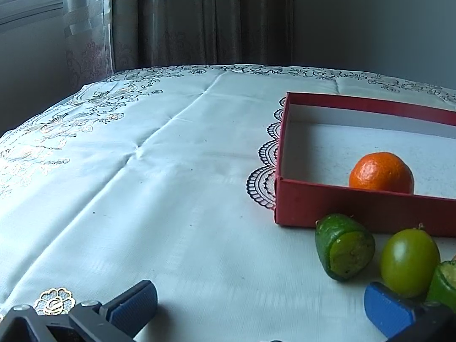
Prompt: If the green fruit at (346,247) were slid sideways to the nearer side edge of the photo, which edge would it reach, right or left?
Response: Right.

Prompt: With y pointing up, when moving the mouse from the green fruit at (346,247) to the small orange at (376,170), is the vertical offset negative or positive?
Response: Positive.

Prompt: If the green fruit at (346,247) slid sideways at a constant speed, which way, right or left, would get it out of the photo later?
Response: Left.

